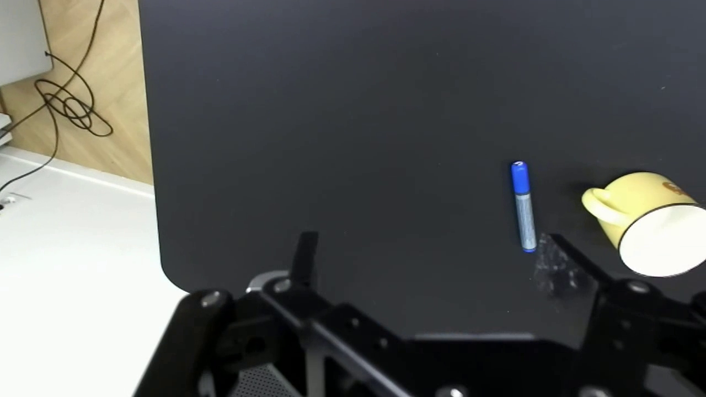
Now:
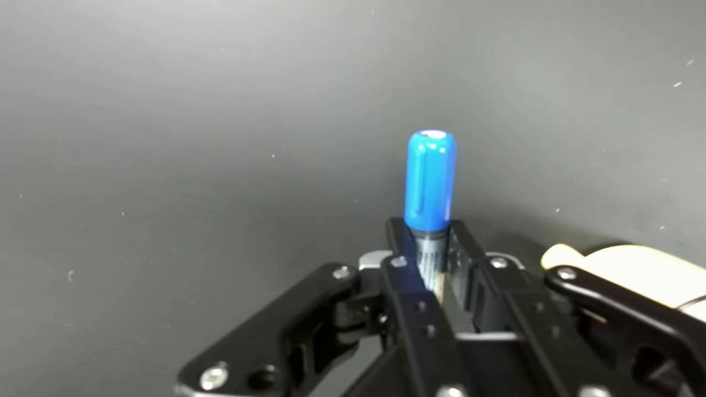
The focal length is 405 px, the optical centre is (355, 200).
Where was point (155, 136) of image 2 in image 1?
[378, 165]
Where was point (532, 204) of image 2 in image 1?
[583, 161]
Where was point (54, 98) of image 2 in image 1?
[325, 158]
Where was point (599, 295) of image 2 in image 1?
on the gripper
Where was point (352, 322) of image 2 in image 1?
on the gripper
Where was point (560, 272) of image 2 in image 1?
on the gripper
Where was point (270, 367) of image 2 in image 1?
on the gripper
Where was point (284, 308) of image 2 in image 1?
on the gripper
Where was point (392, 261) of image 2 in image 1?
on the gripper
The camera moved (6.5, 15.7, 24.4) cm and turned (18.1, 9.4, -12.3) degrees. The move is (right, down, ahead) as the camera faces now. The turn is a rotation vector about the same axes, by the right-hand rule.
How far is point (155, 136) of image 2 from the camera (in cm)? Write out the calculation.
In image 1: (378, 165)
Lens distortion: small
Without the rotation = (378, 165) rotated by (-18.1, -9.4, 12.3) degrees = (304, 293)
Shift in y = 293 - 136 = 157 px
Pixels from centre = 293 - 200 = 93 px
Depth = (focal length · move down - pixels from centre · move ahead) / shift = (405 · 15.7 - 93 · 24.4) / 157 = (6358.5 - 2269.2) / 157 = 4089.3 / 157 = 26.0 cm
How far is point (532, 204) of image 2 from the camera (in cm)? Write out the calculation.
In image 1: (583, 161)
Lens distortion: small
Without the rotation = (583, 161) rotated by (-18.1, -9.4, 12.3) degrees = (498, 329)
Shift in y = 329 - 204 = 125 px
Pixels from centre = 329 - 200 = 129 px
Depth = (focal length · move down - pixels from centre · move ahead) / shift = (405 · 15.7 - 129 · 24.4) / 125 = (6358.5 - 3147.6) / 125 = 3210.9 / 125 = 25.7 cm
